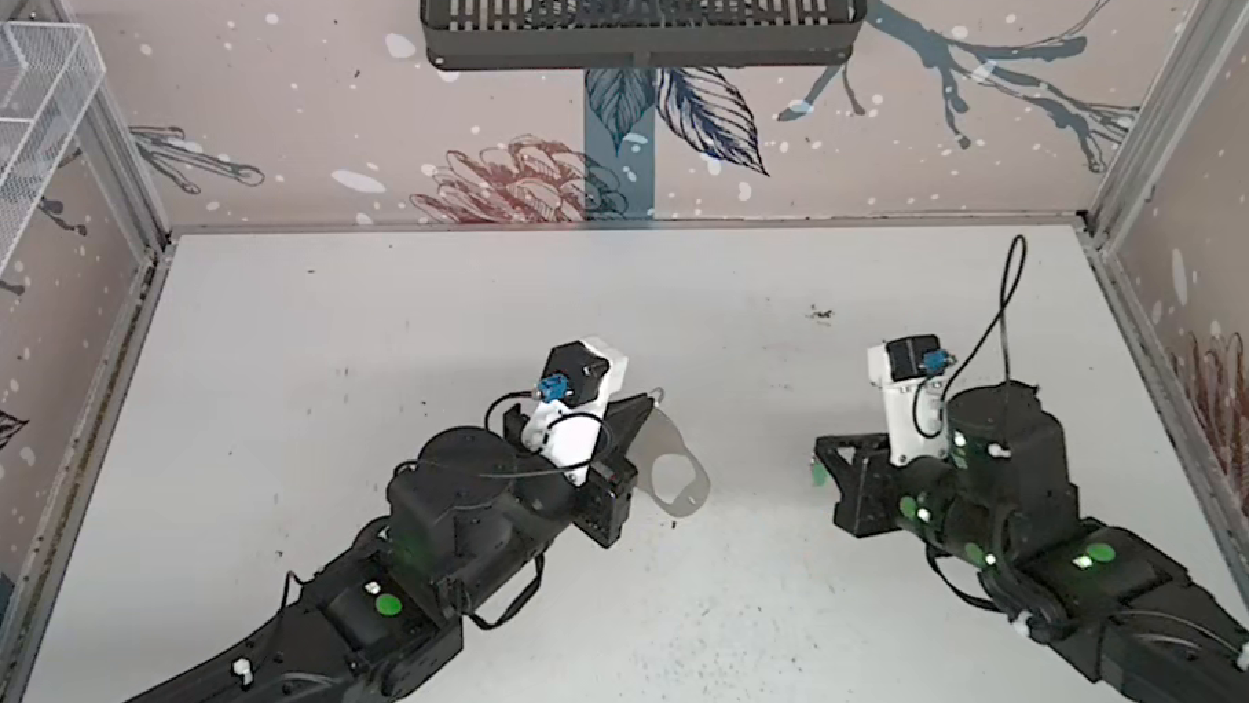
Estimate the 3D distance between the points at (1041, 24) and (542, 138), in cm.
56.9
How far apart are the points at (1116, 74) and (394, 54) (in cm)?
81.0
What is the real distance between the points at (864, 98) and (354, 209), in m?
0.642
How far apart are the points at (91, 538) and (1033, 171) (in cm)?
114.6
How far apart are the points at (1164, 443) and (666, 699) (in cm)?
59.2
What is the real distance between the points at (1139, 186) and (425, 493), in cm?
103.7
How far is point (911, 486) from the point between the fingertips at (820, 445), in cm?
12.3
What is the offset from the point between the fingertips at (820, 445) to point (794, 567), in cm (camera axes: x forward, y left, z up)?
12.7, -0.6, -13.4
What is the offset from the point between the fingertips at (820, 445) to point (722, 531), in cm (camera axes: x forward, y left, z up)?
15.1, 5.9, -10.5
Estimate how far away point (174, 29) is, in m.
1.094
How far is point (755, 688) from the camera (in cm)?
87.4
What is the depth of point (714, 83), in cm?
115.9
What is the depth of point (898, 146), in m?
1.221
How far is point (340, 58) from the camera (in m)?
1.115
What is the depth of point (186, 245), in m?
1.264
